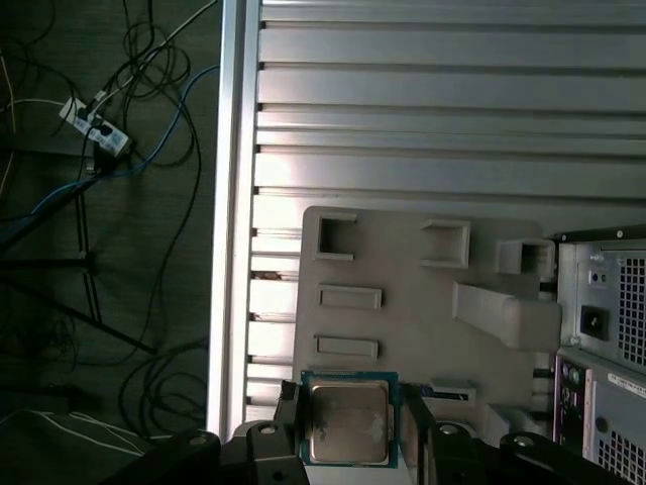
est. distance the dark floor at [106, 303] to the cpu at [348, 419]: 1.3 m
the dark floor at [106, 303] range from camera: 1.2 m
estimated depth of the spot at [296, 87]: 0.4 m
deeper object, the cpu at [348, 419] vs the spot at [76, 109]: the spot at [76, 109]
